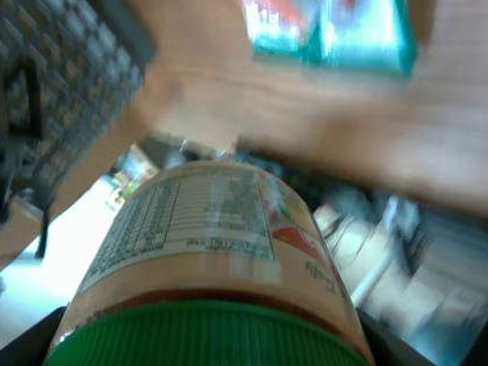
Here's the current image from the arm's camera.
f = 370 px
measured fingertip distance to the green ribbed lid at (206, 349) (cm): 4
